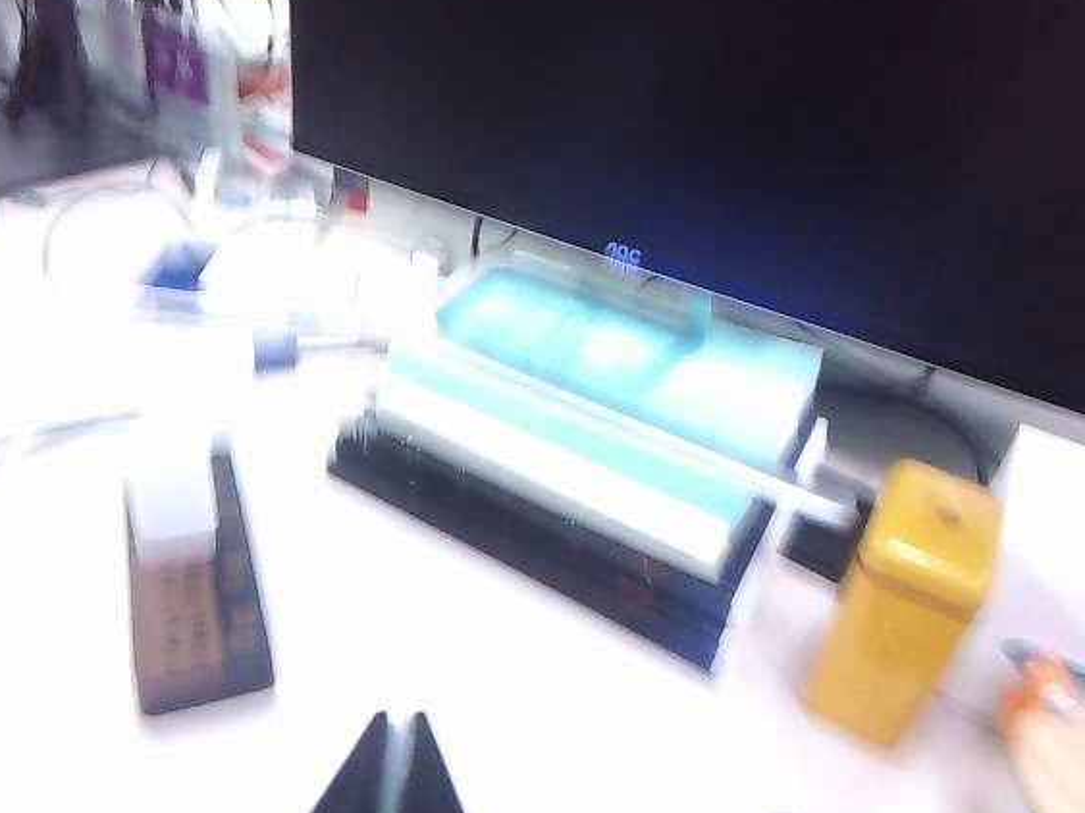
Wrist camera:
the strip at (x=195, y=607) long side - 12.6 centimeters
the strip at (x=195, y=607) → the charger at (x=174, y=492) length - 6.7 centimeters
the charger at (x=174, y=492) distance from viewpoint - 49.2 centimeters
